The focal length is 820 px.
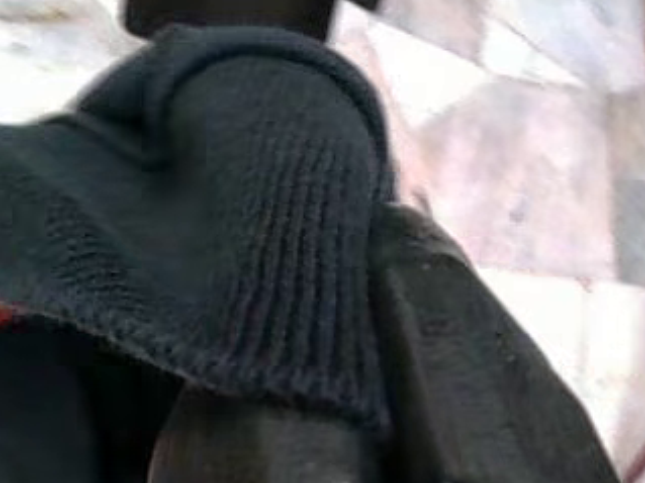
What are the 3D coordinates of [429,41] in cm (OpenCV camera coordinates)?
(15.0, -27.8, 117.6)

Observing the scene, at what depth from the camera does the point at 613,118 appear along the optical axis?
3.866 ft

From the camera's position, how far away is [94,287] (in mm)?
68

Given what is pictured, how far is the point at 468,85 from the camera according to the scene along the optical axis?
114.8 centimetres

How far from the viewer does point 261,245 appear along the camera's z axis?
0.066 m

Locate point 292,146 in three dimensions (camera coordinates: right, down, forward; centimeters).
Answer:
(-0.3, -0.9, 7.6)

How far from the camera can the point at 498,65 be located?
1181mm

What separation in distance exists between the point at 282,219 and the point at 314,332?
11 mm

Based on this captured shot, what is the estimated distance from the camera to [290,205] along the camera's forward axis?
70mm

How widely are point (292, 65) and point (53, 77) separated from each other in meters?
0.982

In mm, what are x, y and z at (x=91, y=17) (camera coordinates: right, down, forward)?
(-291, -280, 1067)

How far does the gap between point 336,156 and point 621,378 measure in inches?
37.91

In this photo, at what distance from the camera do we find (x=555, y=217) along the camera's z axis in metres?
1.062

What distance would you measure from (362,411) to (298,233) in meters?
0.017

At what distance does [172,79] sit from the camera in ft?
0.311

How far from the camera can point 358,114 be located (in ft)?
0.303

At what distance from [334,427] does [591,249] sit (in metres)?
1.049
